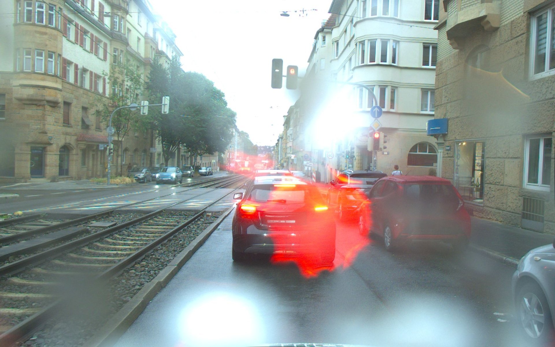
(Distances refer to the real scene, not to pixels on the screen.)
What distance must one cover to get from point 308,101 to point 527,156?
6104 cm

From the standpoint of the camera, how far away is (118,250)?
31.7ft

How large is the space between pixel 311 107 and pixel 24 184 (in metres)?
46.4

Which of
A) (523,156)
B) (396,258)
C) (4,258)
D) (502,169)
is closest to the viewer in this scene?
(4,258)

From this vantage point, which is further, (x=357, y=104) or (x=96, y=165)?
(x=96, y=165)

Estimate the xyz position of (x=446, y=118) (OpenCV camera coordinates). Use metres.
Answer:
(6.37, -1.94, 18.04)

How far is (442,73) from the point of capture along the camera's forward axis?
61.6ft

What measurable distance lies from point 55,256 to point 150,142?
60759 millimetres

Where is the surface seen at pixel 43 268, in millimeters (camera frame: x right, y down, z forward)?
(-3799, 1487, 7423)

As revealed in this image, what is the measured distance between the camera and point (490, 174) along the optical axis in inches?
575

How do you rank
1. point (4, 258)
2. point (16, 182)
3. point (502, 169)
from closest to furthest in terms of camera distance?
point (4, 258)
point (502, 169)
point (16, 182)

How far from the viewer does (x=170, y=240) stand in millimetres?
10388

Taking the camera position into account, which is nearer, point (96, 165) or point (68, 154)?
point (68, 154)

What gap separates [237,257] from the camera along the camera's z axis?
771cm

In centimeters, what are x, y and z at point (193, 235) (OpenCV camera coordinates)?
(-202, 142, 1071)

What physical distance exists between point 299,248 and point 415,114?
2908cm

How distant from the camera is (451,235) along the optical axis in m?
8.98

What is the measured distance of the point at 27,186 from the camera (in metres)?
32.2

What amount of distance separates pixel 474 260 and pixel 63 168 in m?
37.9

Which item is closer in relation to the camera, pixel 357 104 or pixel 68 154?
pixel 357 104

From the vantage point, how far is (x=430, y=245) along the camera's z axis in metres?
9.08

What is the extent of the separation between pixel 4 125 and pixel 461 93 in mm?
27211

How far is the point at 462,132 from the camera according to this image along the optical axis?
16794mm
